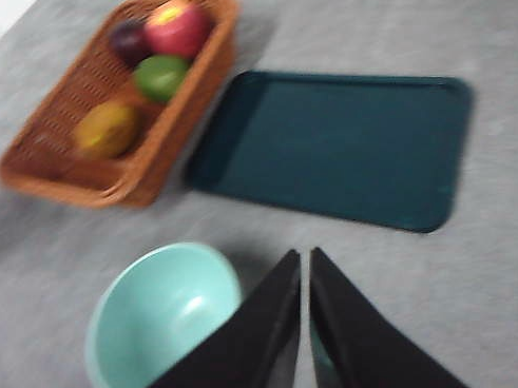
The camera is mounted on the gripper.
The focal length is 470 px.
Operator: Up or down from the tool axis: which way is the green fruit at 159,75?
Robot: Down
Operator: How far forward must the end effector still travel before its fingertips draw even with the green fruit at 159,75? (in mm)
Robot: Approximately 403 millimetres
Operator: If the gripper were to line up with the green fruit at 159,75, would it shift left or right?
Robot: Left
